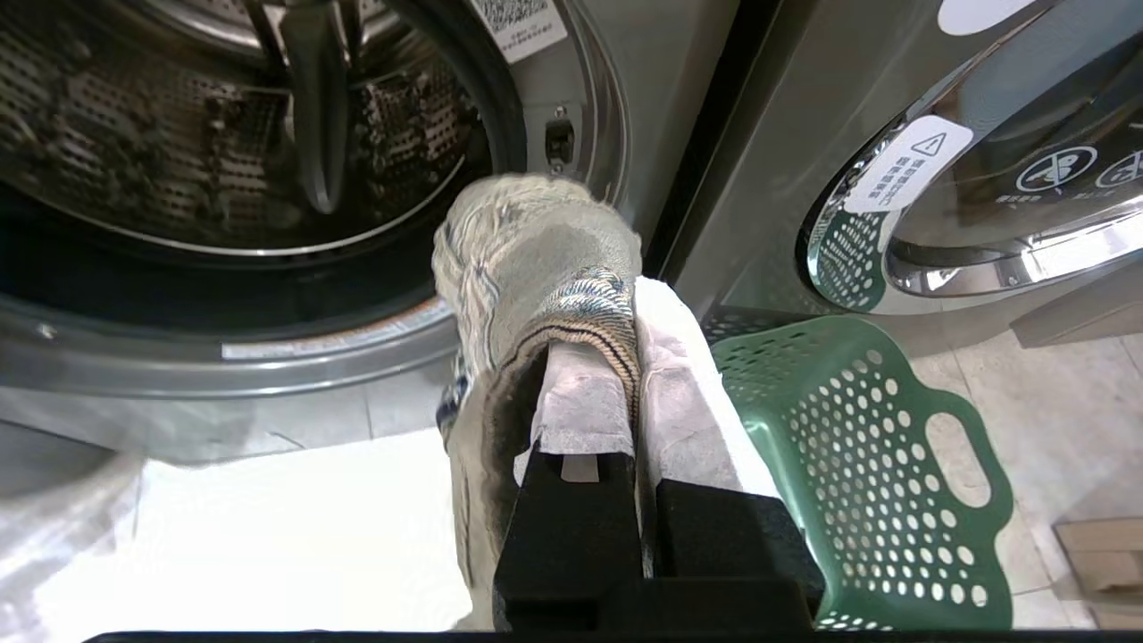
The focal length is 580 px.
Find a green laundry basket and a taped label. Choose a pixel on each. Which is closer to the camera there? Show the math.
Green laundry basket: pixel (835, 405), depth ≈ 83.2 cm
Taped label: pixel (930, 141), depth ≈ 39.5 cm
Depths: 39.5 < 83.2
Answer: taped label
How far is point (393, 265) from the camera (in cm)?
62.1
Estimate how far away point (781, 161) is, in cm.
42.0
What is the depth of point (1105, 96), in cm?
39.0
